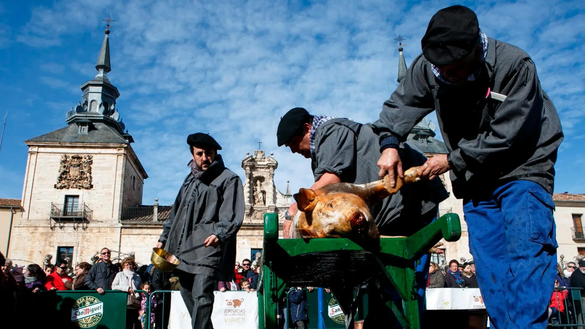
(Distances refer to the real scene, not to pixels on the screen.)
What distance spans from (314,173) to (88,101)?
1849 inches

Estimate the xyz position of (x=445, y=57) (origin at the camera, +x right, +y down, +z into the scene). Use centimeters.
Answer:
(75, -52, 221)

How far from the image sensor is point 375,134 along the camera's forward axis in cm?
299

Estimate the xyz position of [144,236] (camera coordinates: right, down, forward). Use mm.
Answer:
(-11521, 5598, 35438)

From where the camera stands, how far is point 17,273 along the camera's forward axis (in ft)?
31.4

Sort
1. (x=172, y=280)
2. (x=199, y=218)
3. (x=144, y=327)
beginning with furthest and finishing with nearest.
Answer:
(x=172, y=280), (x=144, y=327), (x=199, y=218)

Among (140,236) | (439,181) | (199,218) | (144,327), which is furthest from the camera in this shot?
(140,236)

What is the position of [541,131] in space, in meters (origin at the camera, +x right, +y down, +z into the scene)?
(1.29, -0.17, 2.36)

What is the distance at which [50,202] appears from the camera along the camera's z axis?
36.0 metres

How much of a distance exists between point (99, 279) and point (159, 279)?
129 cm

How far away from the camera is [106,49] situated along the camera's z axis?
49000 mm

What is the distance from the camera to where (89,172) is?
37.1 m

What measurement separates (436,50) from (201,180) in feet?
9.97

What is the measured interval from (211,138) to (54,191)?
36583 millimetres

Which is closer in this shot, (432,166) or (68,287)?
(432,166)

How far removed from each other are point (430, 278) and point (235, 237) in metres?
7.45

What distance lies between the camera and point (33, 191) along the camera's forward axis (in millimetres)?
36250

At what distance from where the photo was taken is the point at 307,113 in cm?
314

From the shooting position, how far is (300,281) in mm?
3020

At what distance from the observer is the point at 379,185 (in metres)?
2.52

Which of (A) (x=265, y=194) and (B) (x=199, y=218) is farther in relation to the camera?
(A) (x=265, y=194)

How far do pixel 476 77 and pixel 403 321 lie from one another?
1295 mm

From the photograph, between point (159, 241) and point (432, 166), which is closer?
point (432, 166)
